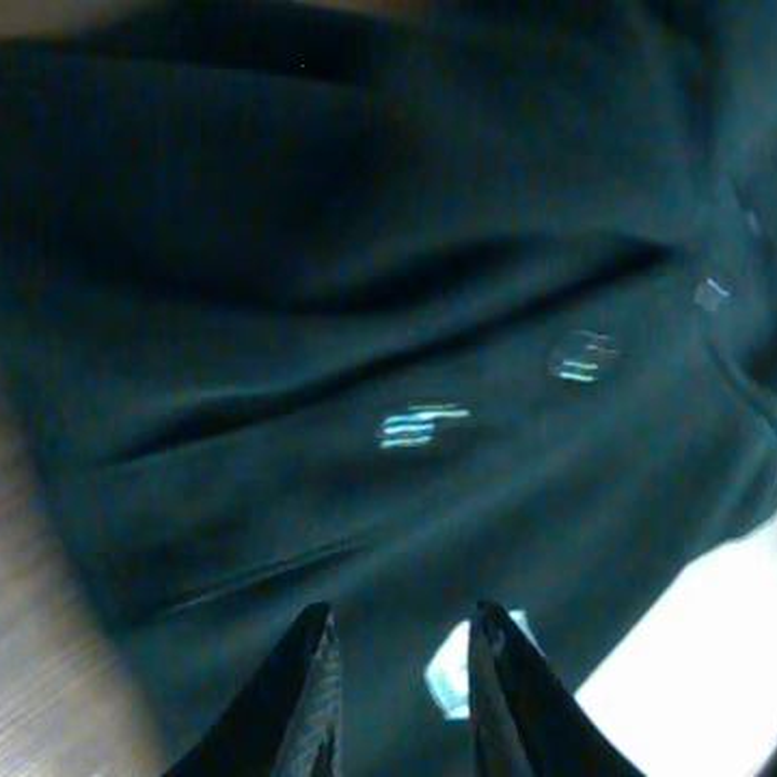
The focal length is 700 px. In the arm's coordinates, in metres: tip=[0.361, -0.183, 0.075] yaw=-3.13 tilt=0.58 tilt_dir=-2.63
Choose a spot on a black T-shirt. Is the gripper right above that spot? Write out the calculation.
Black T-shirt: at (443, 322)
Going straight down, the gripper lands at: (223, 467)
Gap right in the picture ~ 0.063 m
Gap up in the picture ~ 0.033 m
Picture right, in the arm's axes = (cos(yaw), sin(yaw)) = (cos(-3.13), sin(-3.13)) = (-1.000, -0.012)
Picture up, in the arm's axes = (-sin(yaw), cos(yaw)) = (0.012, -1.000)
Move = gap right * picture right + gap up * picture up = 0.063 * (-1.000, -0.012) + 0.033 * (0.012, -1.000) = (-0.063, -0.034) m
Goal = tip + move = (0.361, -0.183) + (-0.063, -0.034) = (0.298, -0.217) m
Distance to move = sqrt((-0.063)**2 + (-0.034)**2) = 0.072 m
Lined up (within 0.02 m)? 0.072 >= 0.02, so no
